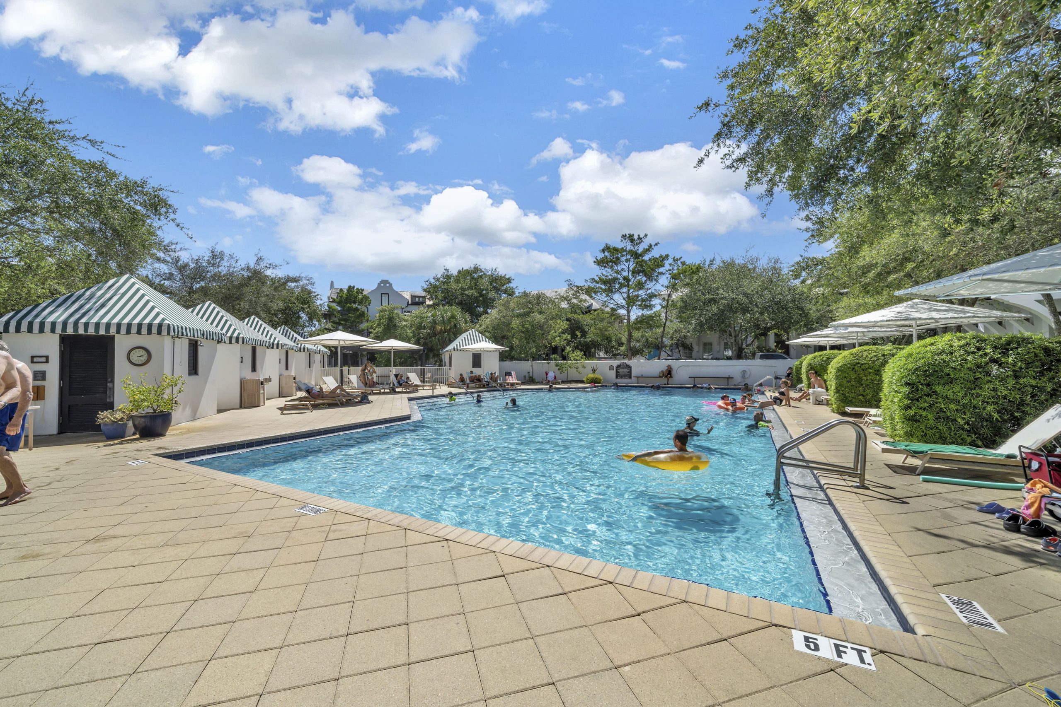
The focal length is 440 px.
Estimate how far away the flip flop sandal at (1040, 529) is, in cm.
341.2
